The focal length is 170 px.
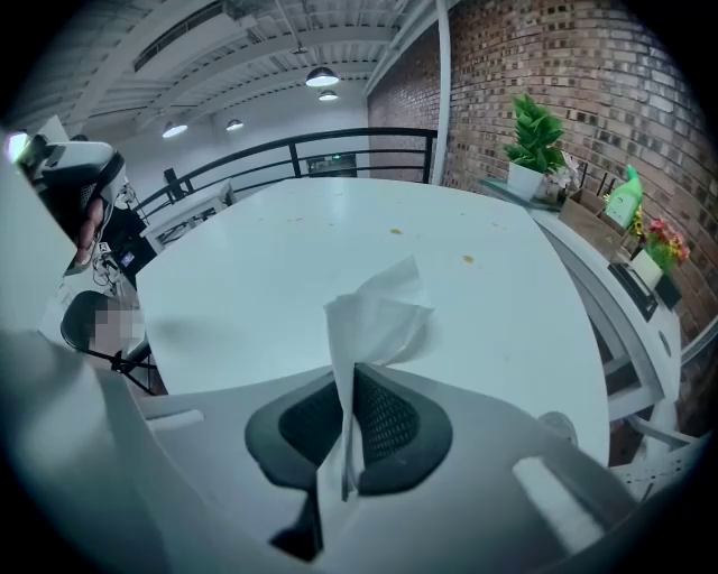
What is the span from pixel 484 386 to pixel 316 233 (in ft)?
0.81

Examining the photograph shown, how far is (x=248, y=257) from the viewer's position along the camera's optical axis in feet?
0.69

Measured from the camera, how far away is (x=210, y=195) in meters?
0.71

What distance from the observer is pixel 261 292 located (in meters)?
0.16

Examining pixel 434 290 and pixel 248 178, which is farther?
pixel 248 178

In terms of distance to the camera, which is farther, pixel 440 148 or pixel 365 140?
pixel 365 140

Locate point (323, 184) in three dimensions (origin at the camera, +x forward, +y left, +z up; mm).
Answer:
(439, 94, 263)

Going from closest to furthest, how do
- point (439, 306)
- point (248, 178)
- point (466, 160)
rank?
point (439, 306), point (466, 160), point (248, 178)

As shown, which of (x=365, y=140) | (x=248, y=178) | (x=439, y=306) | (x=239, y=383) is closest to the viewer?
(x=239, y=383)

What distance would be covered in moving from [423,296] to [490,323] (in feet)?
0.21

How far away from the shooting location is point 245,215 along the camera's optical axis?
33.4 cm

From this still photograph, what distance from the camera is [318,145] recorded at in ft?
13.88

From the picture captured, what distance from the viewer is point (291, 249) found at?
0.21 m

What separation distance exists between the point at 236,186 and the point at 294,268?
4.84 meters

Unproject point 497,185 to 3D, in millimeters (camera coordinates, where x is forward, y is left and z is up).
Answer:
(394, -434, 284)

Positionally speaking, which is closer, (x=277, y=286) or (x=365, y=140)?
(x=277, y=286)

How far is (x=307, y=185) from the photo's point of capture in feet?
1.48

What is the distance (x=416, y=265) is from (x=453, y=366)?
0.10 meters

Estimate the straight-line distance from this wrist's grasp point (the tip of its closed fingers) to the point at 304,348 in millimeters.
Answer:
33

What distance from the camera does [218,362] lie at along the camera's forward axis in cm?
10.7

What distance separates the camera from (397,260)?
18.0 centimetres

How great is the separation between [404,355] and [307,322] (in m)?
0.08

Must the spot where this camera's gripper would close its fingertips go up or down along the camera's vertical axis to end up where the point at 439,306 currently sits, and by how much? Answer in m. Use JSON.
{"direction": "up", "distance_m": 0.028}

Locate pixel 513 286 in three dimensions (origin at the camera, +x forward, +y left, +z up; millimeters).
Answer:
(141, -165, -10)

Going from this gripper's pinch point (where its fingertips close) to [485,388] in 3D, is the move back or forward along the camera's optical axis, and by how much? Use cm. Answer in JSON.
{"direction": "back", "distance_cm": 2.2}

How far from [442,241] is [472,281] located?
72 mm

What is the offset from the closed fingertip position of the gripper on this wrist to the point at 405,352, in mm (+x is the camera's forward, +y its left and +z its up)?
(14, -44, -4)
